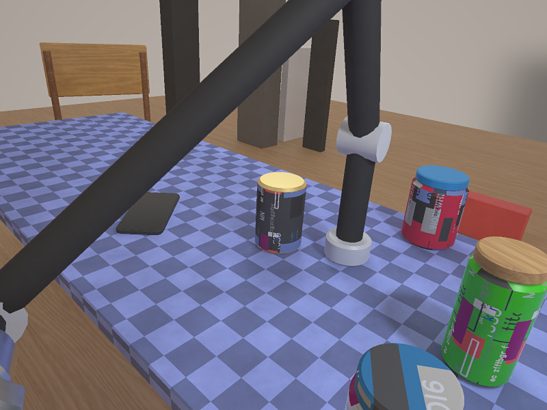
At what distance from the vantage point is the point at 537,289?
1.137 ft

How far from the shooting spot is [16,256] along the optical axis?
14.28 inches

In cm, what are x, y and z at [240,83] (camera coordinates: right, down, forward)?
(-3.1, -11.3, 36.6)

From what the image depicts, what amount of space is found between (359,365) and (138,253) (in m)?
0.44

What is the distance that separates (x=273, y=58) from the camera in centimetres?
37.0

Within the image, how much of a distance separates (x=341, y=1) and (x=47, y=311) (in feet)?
4.78

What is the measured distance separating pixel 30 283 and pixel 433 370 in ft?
1.12

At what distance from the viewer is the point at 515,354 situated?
37.8cm

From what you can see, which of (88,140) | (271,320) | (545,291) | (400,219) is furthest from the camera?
(88,140)

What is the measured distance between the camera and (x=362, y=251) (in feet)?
1.88

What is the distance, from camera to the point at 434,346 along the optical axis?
447 mm

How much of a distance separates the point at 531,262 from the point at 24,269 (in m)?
0.46

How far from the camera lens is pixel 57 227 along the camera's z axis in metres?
0.36

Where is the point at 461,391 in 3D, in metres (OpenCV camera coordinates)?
(0.104, 0.103, 0.219)

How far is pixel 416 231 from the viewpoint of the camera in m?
0.64

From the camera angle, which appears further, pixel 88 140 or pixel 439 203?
pixel 88 140

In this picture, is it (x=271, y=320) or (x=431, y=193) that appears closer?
(x=271, y=320)

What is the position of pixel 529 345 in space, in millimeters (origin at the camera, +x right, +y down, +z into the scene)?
(296, 163, 456)

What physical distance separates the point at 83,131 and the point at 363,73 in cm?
97.9

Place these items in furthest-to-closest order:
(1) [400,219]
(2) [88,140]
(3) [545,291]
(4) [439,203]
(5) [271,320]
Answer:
(2) [88,140] > (1) [400,219] > (4) [439,203] > (5) [271,320] > (3) [545,291]

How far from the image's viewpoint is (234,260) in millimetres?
585

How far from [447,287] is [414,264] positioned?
62mm

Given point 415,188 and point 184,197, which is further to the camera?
point 184,197
